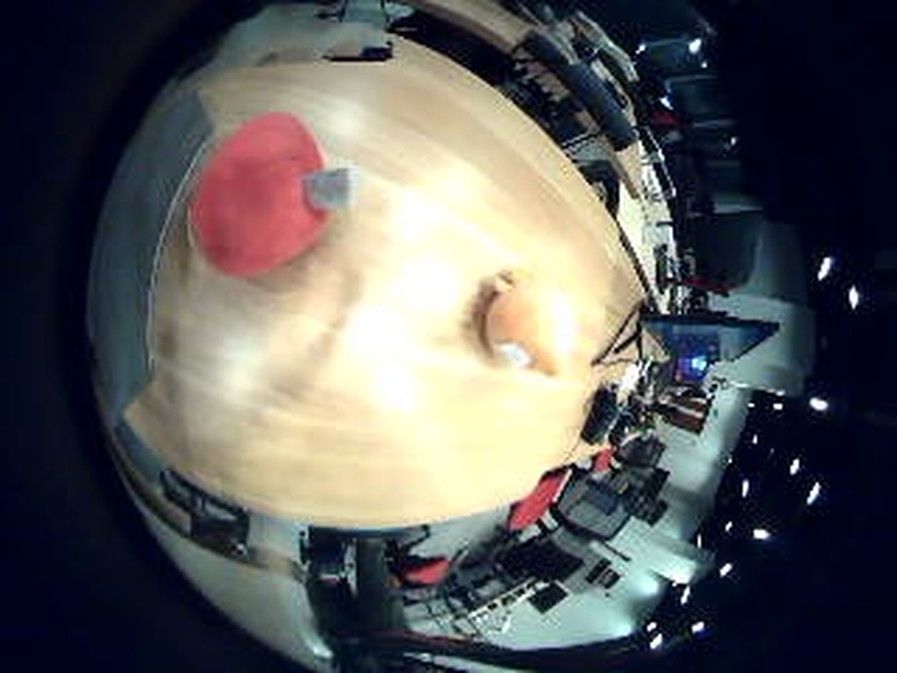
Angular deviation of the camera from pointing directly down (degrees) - 28 degrees
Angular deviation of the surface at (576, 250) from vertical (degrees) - 90 degrees
